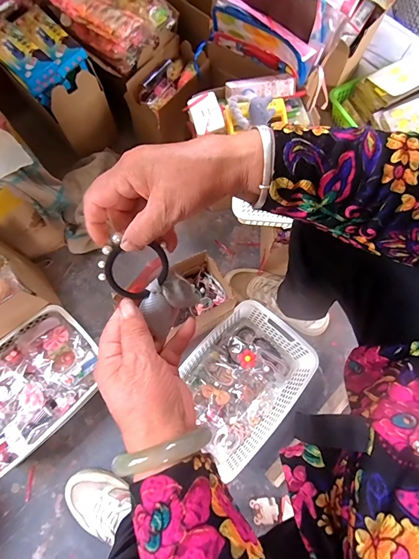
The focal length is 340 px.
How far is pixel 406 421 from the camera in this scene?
24.0 centimetres

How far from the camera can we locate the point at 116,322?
28.2cm

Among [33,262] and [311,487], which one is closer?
[311,487]

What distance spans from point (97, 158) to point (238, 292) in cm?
46.4

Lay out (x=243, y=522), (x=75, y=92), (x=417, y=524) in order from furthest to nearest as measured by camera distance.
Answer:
(x=75, y=92)
(x=243, y=522)
(x=417, y=524)

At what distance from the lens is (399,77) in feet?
2.791

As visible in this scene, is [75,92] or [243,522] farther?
[75,92]

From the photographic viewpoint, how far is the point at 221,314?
68.7 cm

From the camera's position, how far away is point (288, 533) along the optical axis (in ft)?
1.262

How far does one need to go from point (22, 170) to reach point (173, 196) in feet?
1.654

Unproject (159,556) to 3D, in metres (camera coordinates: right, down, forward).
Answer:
(-0.031, 0.172, 0.215)

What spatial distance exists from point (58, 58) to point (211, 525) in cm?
83.5

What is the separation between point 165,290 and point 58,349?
0.455m

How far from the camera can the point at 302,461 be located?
0.401 m

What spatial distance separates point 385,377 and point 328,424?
0.081 m

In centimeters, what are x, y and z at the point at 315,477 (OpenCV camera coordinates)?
(11.8, 22.1, 38.6)

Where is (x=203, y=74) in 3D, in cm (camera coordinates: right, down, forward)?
(-1.4, -46.6, 77.9)

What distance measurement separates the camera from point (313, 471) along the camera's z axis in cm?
38.9

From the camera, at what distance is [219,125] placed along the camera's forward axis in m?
0.672

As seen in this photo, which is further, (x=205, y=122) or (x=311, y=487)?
(x=205, y=122)

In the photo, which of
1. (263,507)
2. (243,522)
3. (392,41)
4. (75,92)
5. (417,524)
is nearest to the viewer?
(417,524)

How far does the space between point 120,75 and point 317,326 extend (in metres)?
0.712

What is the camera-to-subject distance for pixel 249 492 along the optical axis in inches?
26.53
